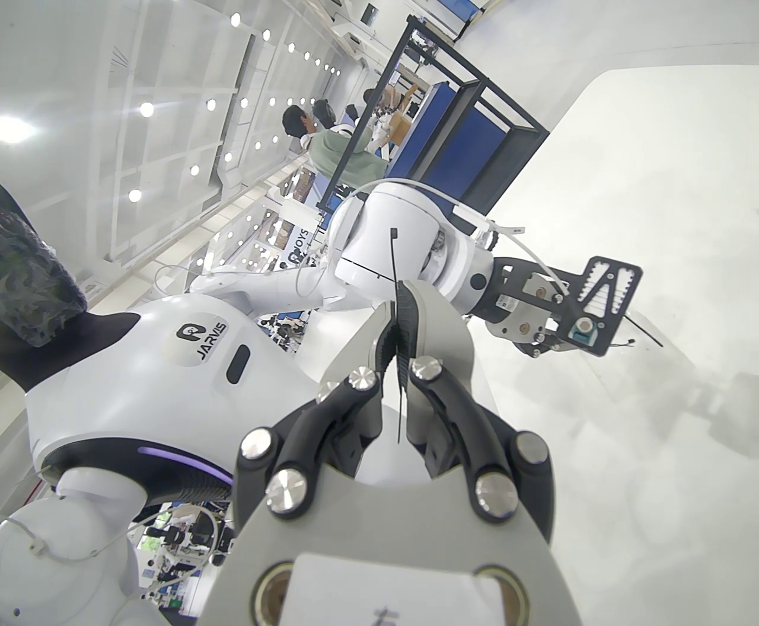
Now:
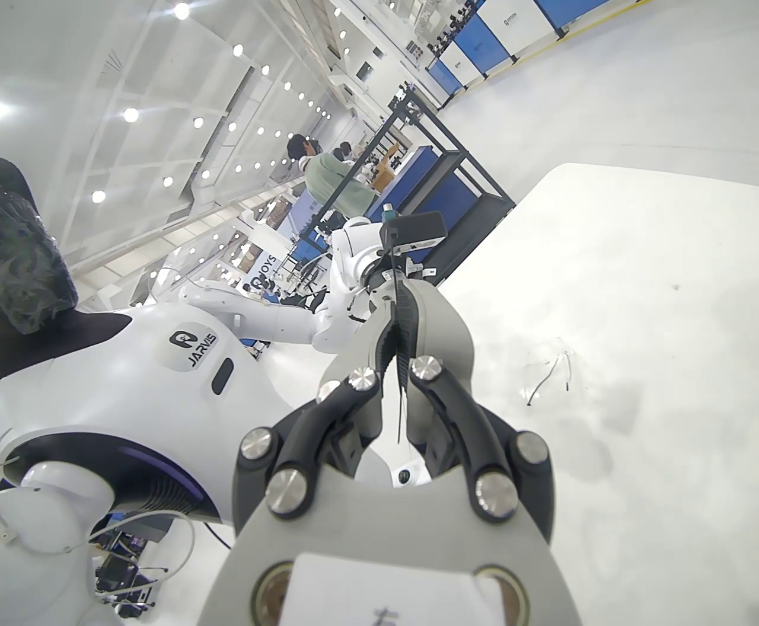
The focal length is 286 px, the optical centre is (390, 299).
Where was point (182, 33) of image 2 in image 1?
[178, 14]
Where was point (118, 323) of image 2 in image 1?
[127, 324]
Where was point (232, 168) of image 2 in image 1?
[252, 146]
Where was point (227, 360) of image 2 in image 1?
[242, 347]
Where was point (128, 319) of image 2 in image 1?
[136, 317]
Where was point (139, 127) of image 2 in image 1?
[157, 120]
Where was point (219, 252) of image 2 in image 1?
[255, 233]
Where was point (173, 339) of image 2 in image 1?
[180, 333]
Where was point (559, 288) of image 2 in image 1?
[610, 229]
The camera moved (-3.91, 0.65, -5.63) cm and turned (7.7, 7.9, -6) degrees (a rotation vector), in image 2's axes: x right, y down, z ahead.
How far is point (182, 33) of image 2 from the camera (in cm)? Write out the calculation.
Match in image 1: (178, 14)
Lens distortion: too large to triangulate
Depth by eye ≈ 285.5 cm
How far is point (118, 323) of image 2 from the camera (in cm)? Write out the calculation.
Match in image 1: (127, 324)
Lens distortion: too large to triangulate
Depth by eye ≈ 37.2 cm
